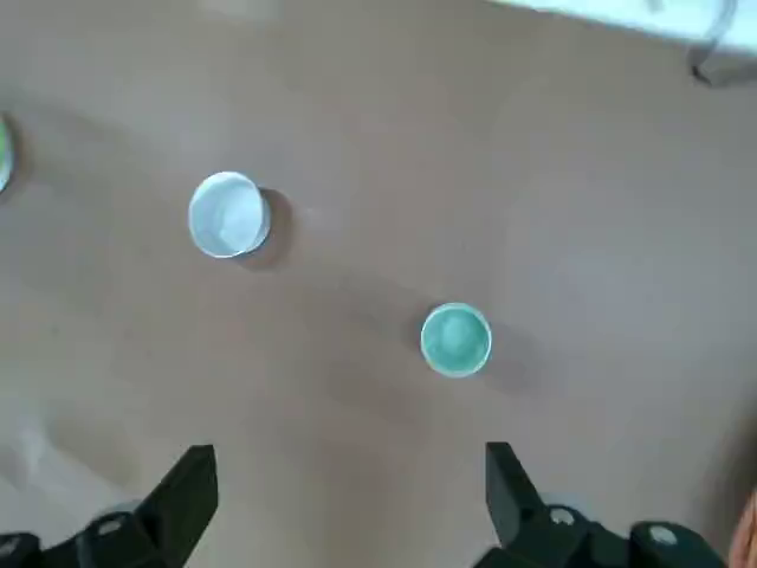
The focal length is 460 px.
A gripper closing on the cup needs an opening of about 3 inches.
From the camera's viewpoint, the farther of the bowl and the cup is the bowl.
